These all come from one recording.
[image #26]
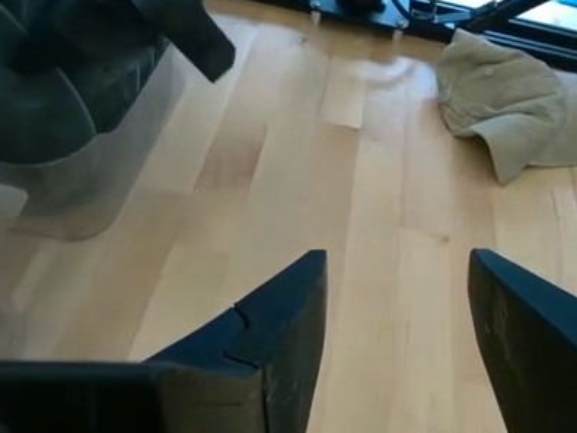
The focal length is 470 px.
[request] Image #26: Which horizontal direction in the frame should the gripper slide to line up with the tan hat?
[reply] right
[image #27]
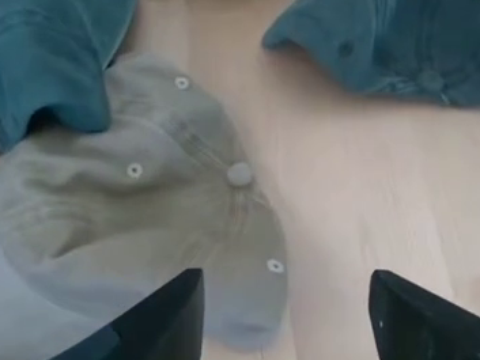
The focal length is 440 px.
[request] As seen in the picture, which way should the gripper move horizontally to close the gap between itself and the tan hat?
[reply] left
